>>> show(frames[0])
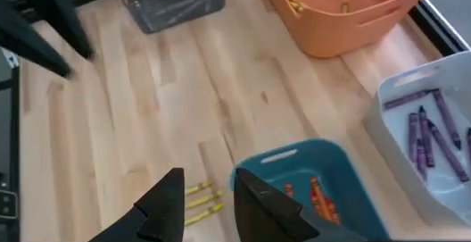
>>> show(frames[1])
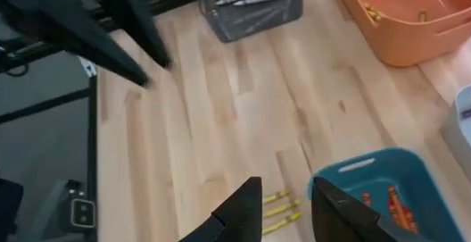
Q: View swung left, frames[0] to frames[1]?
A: Yes
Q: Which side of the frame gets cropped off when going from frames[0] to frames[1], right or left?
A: Right
